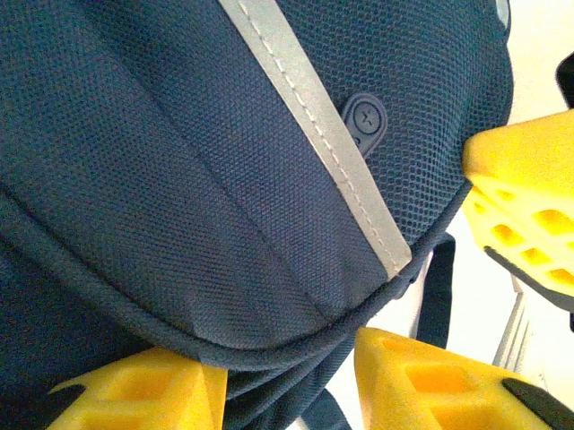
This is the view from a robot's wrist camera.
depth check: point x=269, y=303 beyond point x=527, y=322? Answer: no
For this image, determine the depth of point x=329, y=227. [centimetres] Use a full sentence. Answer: The z-distance from the camera to point x=329, y=227 is 8.4 cm.
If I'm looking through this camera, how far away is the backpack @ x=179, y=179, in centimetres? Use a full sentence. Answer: Looking through the camera, the backpack @ x=179, y=179 is about 6.7 cm away.
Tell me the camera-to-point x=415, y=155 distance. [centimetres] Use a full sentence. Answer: In camera coordinates, point x=415, y=155 has a depth of 9.1 cm.
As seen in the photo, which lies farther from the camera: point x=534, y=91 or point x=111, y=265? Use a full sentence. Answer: In this photo, of point x=534, y=91 and point x=111, y=265, the more distant one is point x=534, y=91.
